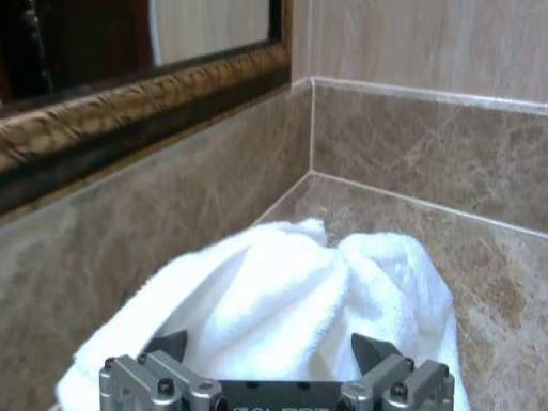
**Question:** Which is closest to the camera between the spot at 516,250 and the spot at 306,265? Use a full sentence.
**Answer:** The nearer to the camera, of the spot at 516,250 and the spot at 306,265, is the spot at 306,265.

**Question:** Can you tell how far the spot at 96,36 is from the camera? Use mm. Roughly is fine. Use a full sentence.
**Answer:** The image puts the spot at 96,36 at a depth of 937 mm.

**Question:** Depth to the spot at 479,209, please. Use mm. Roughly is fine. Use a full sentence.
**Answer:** The camera is separated from the spot at 479,209 by 494 mm.

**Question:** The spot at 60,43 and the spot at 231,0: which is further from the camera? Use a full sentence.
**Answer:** Seen from the camera, of the spot at 60,43 and the spot at 231,0 the further one is the spot at 60,43.

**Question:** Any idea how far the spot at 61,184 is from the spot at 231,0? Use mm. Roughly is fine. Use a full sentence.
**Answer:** The direct distance between the spot at 61,184 and the spot at 231,0 works out to 465 mm.

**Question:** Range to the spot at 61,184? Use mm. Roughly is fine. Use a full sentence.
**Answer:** The range from the camera to the spot at 61,184 is 232 mm.

